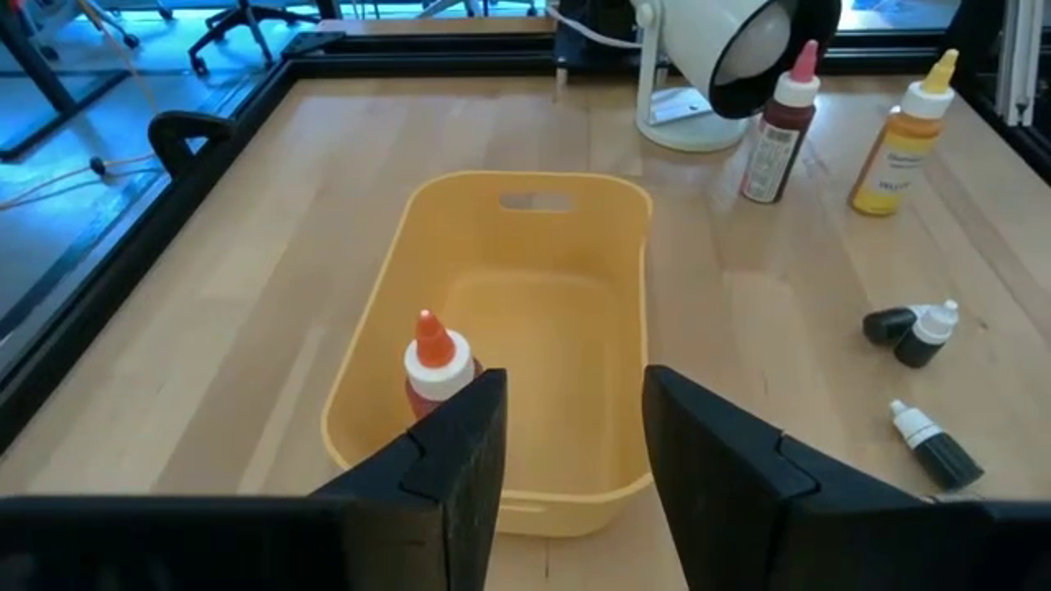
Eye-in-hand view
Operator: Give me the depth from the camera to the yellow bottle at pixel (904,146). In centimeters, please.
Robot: 37.8 centimeters
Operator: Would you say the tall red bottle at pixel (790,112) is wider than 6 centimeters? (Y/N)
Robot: N
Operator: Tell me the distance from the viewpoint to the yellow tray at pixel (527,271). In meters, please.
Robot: 0.388 meters
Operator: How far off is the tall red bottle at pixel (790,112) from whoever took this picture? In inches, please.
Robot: 15.0 inches
